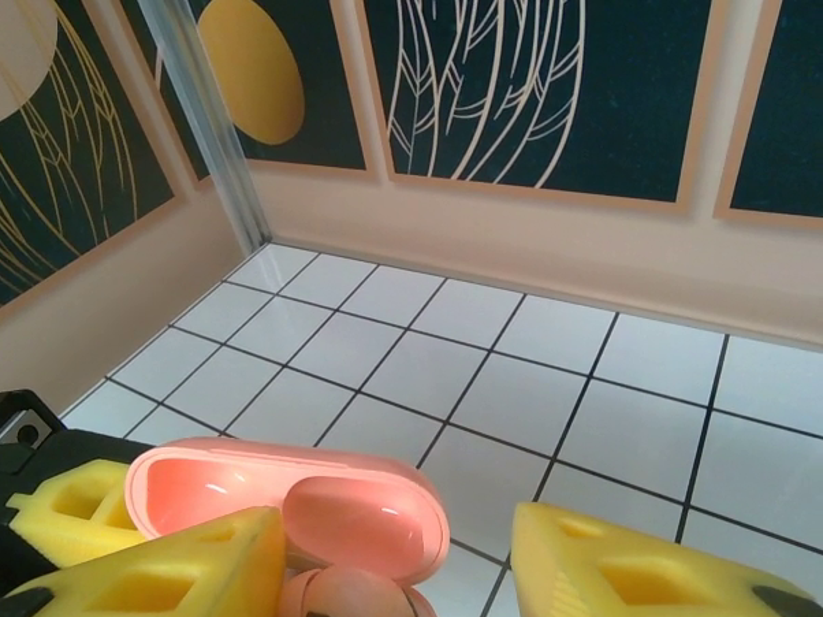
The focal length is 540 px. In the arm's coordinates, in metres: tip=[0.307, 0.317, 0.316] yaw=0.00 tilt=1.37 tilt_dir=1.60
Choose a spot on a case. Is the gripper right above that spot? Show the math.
Case: pixel (297, 501)
Where the gripper would land: (397, 533)
Gap right in the picture ≈ -0.017 m
Gap up in the picture ≈ 0.006 m
Picture right, in the arm's axes = (cos(yaw), sin(yaw)) = (cos(0.00), sin(0.00)) = (1.000, 0.000)
Picture up, in the arm's axes = (-sin(yaw), cos(yaw)) = (0.000, 1.000)
Move = gap right * picture right + gap up * picture up = -0.017 * (1.000, 0.000) + 0.006 * (0.000, 1.000) = (-0.017, 0.006) m
Target = tip + move = (0.307, 0.317) + (-0.017, 0.006) = (0.290, 0.323) m
Distance to move = sqrt((-0.017)^2 + 0.006^2) = 0.018 m
Lined up (within 0.02 m)? 0.018 < 0.02, so yes
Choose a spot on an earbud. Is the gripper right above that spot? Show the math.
Earbud: pixel (345, 616)
Where the gripper would land: (397, 533)
Gap right in the picture ≈ -0.009 m
Gap up in the picture ≈ -0.014 m
Picture right, in the arm's axes = (cos(yaw), sin(yaw)) = (cos(0.00), sin(0.00)) = (1.000, 0.000)
Picture up, in the arm's axes = (-sin(yaw), cos(yaw)) = (0.000, 1.000)
Move = gap right * picture right + gap up * picture up = -0.009 * (1.000, 0.000) + (-0.014) * (0.000, 1.000) = (-0.009, -0.014) m
Target = tip + move = (0.307, 0.317) + (-0.009, -0.014) = (0.298, 0.303) m
Distance to move = sqrt((-0.009)^2 + (-0.014)^2) = 0.017 m
Lined up (within 0.02 m)? 0.017 < 0.02, so yes
